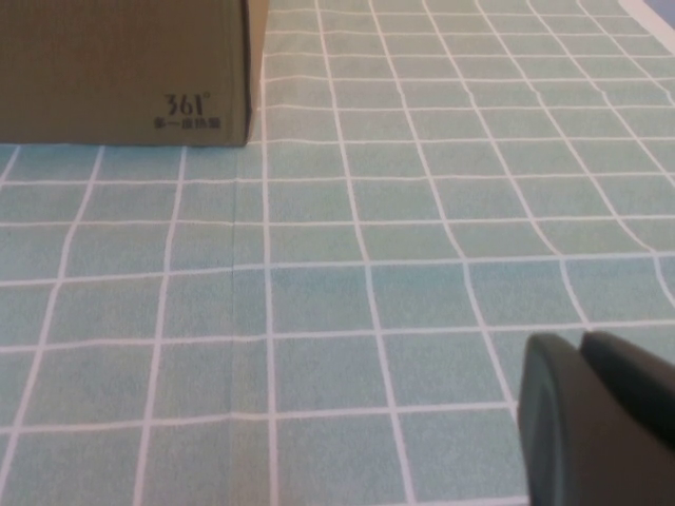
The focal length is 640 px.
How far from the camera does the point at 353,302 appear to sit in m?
0.30

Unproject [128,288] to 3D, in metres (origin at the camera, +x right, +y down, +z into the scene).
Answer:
(-0.097, 0.010, 0.302)

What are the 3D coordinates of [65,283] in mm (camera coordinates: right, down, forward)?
(-126, 8, 303)

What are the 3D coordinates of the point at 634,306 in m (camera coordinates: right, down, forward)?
(0.144, 0.019, 0.311)

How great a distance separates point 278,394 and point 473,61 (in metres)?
0.34

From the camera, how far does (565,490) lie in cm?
7.1

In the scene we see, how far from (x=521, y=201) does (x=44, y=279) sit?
0.839ft

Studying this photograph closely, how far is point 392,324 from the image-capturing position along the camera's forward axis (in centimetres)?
29.4

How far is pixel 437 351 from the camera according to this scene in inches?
11.18

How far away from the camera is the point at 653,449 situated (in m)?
0.08

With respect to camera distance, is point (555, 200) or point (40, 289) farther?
point (555, 200)

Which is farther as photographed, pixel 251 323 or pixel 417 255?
pixel 417 255

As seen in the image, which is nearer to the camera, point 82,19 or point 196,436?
point 196,436

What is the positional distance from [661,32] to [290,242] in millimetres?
425

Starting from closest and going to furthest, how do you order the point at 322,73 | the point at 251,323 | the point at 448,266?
the point at 251,323 < the point at 448,266 < the point at 322,73

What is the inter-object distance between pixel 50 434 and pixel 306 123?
25.1 cm

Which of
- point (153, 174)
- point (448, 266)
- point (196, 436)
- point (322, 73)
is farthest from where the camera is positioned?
point (322, 73)

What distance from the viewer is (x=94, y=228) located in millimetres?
332

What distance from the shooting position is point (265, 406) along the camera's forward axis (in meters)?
0.26

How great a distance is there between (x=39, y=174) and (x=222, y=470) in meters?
0.22

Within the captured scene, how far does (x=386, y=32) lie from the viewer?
20.87 inches

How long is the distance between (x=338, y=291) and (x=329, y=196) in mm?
76

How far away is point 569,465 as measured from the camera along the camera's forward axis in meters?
0.08
